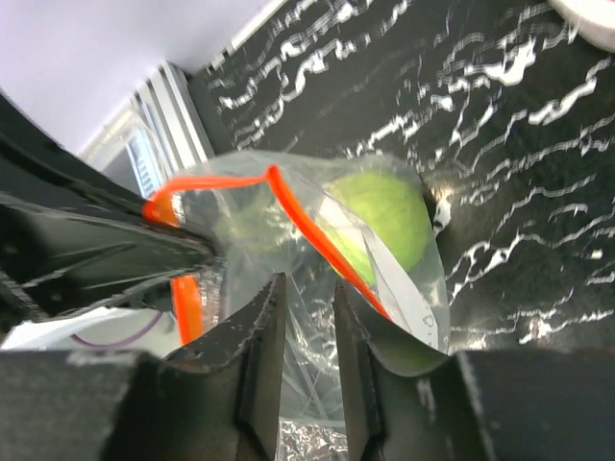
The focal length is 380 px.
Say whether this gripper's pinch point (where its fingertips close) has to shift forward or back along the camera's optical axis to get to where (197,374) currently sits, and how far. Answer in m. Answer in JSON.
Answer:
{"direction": "back", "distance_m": 0.107}

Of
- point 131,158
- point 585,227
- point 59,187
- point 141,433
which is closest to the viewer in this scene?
point 141,433

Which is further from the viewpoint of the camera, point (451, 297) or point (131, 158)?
point (131, 158)

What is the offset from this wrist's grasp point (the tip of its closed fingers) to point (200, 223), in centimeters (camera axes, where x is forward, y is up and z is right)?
(2.6, 2.5, -5.0)

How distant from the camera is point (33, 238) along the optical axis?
0.156m

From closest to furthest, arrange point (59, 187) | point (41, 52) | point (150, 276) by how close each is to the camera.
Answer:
point (59, 187), point (150, 276), point (41, 52)

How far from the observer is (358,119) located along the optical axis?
395 mm

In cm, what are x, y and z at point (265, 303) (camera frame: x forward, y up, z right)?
(11.0, -2.0, -1.3)

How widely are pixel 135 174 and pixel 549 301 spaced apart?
0.540m

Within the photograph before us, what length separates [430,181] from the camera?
357 mm

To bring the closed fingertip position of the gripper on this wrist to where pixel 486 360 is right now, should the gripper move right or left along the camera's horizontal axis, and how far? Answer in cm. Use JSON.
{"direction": "right", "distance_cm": 1.7}

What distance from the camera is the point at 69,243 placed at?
0.159m

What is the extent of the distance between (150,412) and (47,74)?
599 millimetres

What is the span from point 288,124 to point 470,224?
0.229m

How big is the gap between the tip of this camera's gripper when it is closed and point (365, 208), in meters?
0.164

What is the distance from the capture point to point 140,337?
20.58 inches

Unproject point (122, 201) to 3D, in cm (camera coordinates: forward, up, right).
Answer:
(16.3, 1.5, -8.2)

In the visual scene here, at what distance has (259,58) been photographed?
462 mm

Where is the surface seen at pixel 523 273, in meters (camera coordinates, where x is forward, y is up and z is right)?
(0.317, -0.033, 0.180)

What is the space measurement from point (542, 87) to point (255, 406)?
14.04 inches

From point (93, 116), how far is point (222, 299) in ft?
1.747

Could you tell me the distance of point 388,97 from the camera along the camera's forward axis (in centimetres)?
38.1

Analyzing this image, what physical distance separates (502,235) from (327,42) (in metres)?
0.277

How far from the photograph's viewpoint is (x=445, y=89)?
355mm

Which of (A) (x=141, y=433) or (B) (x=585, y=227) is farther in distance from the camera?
(B) (x=585, y=227)

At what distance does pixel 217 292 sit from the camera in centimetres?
18.3

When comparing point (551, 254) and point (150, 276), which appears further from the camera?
point (551, 254)
